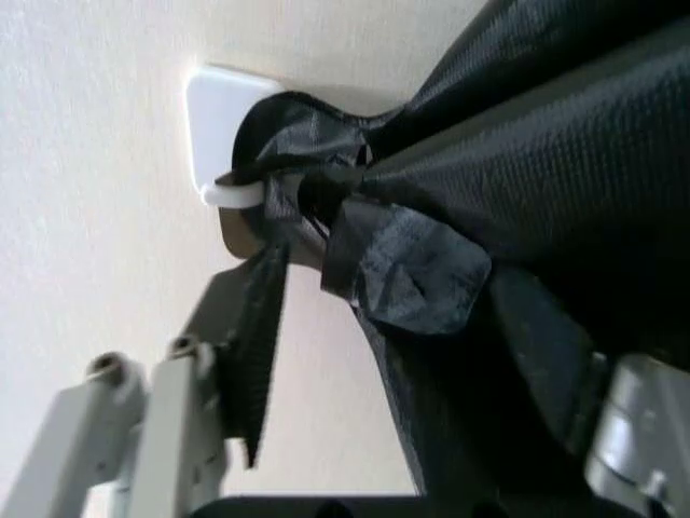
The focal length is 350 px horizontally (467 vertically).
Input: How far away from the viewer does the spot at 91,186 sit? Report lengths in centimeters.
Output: 19.4 centimetres
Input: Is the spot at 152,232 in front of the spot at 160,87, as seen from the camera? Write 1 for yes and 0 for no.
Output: 0
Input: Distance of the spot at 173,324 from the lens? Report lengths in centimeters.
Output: 23.1 centimetres
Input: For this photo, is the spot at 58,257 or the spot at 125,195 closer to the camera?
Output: the spot at 125,195
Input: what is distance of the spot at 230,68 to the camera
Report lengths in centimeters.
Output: 15.4 centimetres
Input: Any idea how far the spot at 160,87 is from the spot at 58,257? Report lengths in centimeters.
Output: 12.9 centimetres
